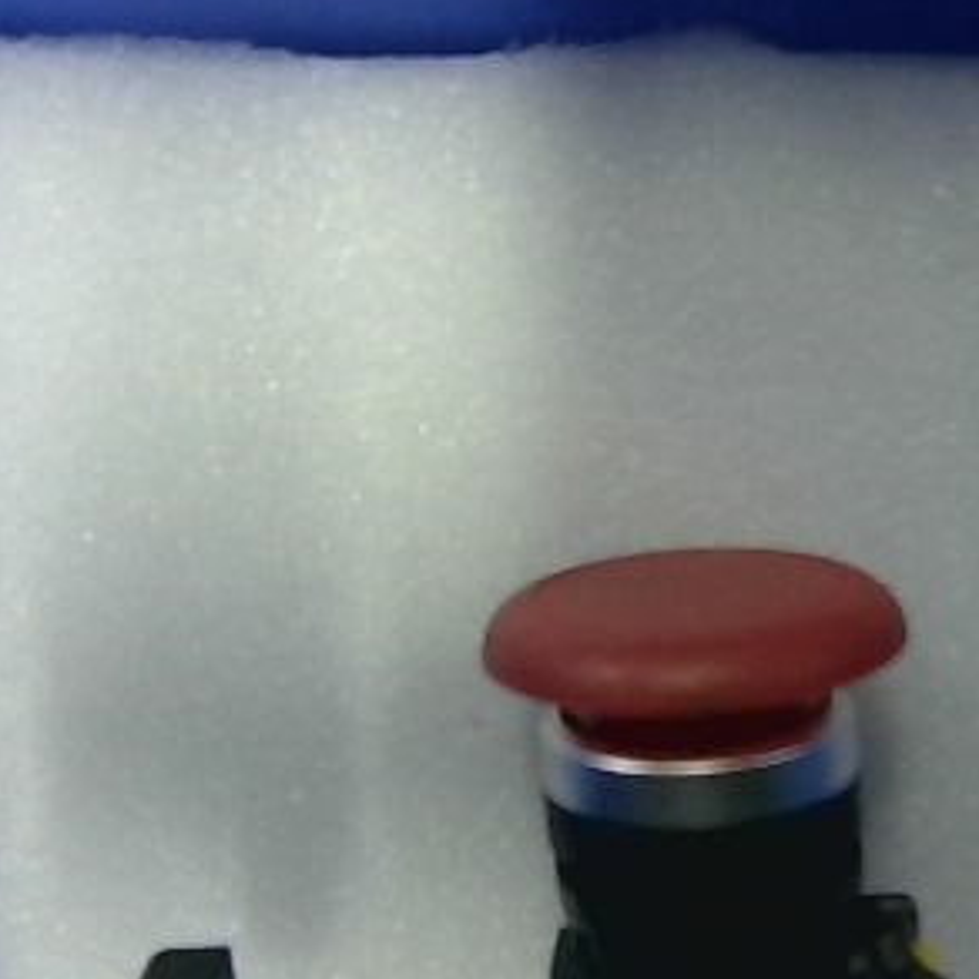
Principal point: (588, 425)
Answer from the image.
Along the camera axes (x right, y down, z forward), how far is the red button from the camera in each direction? Give signed values in cm.
(0.9, 1.9, 13.0)
